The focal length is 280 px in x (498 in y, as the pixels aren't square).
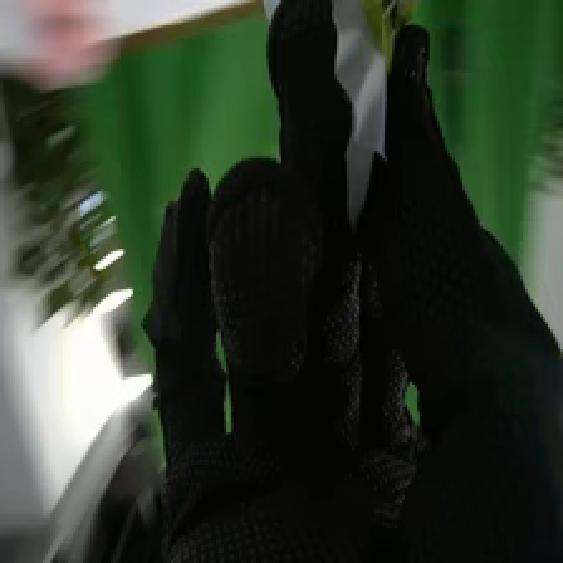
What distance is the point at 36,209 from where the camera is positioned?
8.177ft

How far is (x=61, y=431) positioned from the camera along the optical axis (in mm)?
2811

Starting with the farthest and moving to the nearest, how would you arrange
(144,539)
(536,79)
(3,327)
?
(144,539), (3,327), (536,79)

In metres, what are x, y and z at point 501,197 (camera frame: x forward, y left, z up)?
(1.174, -0.906, 0.193)

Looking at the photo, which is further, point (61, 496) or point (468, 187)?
point (61, 496)

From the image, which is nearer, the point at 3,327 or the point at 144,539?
the point at 3,327

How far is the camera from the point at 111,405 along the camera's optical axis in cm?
347.1

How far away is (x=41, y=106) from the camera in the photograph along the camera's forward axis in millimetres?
2344

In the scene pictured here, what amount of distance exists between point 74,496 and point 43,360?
0.85m

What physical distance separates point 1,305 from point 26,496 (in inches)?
41.22

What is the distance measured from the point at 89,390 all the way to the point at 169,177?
273.1 cm

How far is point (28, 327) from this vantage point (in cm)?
256.7

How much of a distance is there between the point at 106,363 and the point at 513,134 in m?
3.96

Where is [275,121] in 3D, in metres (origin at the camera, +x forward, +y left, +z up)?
(1.216, 0.039, 0.380)

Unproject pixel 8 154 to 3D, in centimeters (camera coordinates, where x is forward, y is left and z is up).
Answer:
(236.6, 230.9, 59.0)

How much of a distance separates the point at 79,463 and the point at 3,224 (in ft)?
4.91

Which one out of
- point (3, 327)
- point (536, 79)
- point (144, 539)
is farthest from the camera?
point (144, 539)

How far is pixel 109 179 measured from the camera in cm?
124.6

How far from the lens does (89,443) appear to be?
10.242 feet

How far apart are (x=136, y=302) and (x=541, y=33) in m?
1.80

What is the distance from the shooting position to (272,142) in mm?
1230

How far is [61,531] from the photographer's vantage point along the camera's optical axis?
107.95 inches

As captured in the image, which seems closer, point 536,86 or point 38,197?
point 536,86
